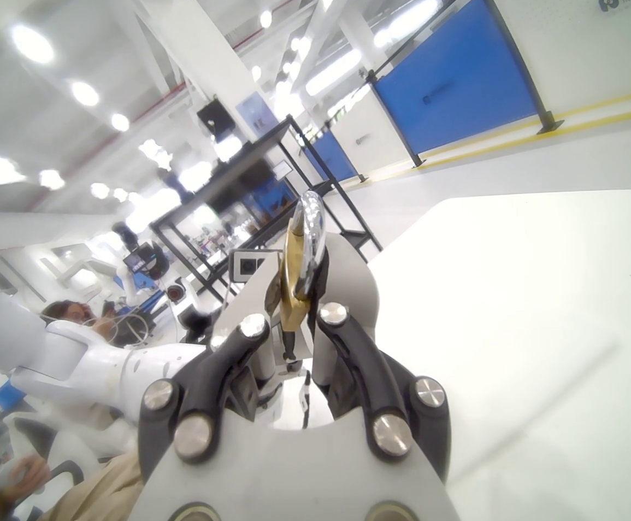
Q1. The surface at <426, 43> and the surface at <362, 115>: which one is nearer to the camera?
A1. Should be the surface at <426, 43>.

Q2. Check if the surface at <536, 80> is closer to camera than the surface at <147, 82>.
A2. Yep

Q3. Is it the case that the surface at <381, 57> is closer to the camera than the surface at <204, 122>?
A3. Nope

